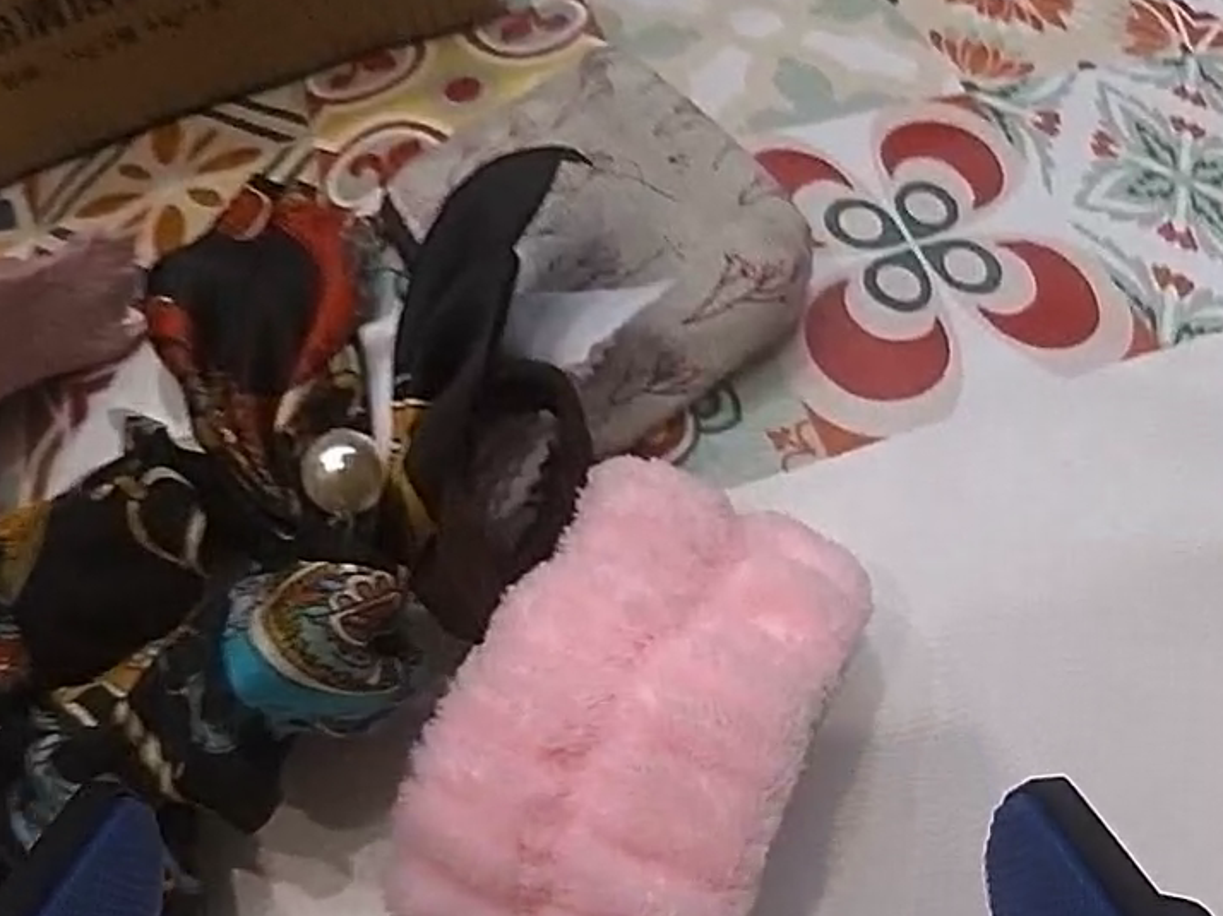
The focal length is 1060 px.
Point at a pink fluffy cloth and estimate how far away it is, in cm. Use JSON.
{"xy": [636, 764], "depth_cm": 14.2}
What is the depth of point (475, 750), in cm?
14.4
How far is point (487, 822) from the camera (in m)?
0.14
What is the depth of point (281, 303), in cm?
21.7
